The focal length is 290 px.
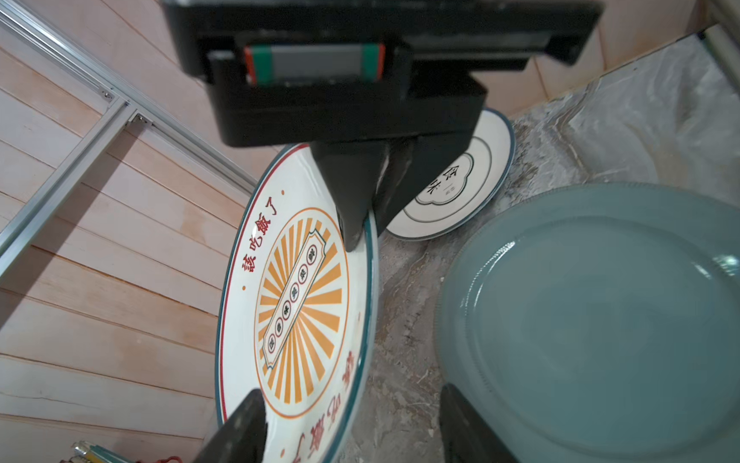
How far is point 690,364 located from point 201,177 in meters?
0.746

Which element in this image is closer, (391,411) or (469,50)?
(469,50)

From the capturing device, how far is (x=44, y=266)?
1.360ft

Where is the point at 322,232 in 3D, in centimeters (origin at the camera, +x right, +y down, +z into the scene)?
(-2.9, 0.1, 17.1)

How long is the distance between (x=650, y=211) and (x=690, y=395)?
0.381ft

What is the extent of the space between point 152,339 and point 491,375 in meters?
0.566

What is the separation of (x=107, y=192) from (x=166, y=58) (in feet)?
0.815

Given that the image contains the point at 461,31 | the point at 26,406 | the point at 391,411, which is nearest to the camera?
the point at 461,31

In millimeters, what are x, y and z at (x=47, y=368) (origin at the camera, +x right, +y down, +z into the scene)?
(-489, 193, 395)

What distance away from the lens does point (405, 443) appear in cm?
27.4

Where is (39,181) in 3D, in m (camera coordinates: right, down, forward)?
(-0.537, -0.077, 0.429)

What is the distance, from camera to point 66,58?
461mm

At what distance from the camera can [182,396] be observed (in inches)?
20.04

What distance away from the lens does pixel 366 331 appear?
0.349 ft

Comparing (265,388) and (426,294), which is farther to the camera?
(426,294)

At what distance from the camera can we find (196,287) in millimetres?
570

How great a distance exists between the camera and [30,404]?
374mm

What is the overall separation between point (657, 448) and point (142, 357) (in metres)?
0.657

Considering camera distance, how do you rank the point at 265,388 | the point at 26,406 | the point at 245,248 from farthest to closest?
1. the point at 26,406
2. the point at 245,248
3. the point at 265,388

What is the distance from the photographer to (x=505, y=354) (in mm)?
249

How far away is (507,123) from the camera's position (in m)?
0.354

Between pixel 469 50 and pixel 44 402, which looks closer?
pixel 469 50

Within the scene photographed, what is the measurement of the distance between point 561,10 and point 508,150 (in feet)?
0.964
